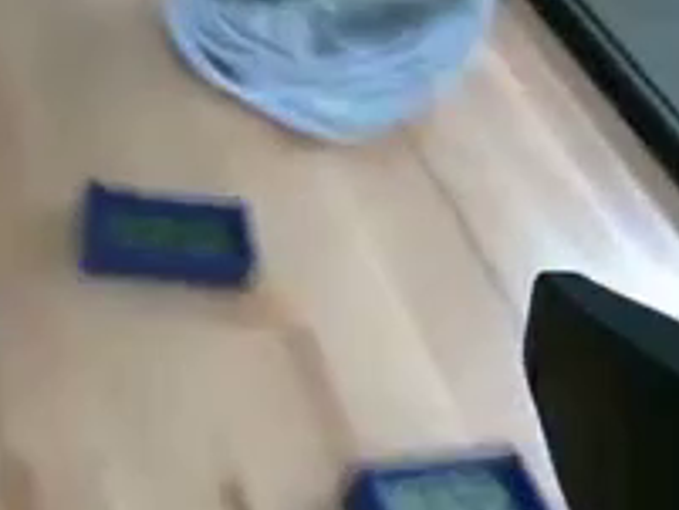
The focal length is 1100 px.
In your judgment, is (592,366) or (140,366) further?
(140,366)

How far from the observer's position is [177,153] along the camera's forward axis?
444 mm

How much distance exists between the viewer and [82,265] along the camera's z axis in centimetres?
37.9

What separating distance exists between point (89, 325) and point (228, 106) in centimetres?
14.8

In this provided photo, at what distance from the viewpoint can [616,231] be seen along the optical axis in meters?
0.515

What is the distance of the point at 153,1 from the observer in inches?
20.43

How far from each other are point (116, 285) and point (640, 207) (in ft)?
0.875

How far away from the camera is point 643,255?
51.0 centimetres

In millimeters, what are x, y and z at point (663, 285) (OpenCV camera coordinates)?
(136, 12, 498)

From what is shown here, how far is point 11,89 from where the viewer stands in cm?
43.5

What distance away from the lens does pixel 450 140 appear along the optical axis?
0.521m

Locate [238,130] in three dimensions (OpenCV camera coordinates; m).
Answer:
(-0.044, -0.054, 0.469)

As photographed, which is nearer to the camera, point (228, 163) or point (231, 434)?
point (231, 434)

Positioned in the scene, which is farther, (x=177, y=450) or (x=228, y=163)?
(x=228, y=163)

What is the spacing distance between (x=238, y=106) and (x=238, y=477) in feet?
0.624

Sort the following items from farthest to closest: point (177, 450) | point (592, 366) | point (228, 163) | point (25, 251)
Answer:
1. point (228, 163)
2. point (25, 251)
3. point (177, 450)
4. point (592, 366)

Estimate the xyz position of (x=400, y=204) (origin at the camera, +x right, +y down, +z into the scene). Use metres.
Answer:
(0.024, -0.022, 0.473)

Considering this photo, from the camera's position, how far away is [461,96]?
553mm

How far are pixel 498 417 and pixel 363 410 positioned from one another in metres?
0.052

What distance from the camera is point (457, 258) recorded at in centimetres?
46.1

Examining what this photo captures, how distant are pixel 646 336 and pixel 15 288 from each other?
30.3cm

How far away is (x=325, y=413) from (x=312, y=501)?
3.6 centimetres

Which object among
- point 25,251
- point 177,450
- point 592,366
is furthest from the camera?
point 25,251
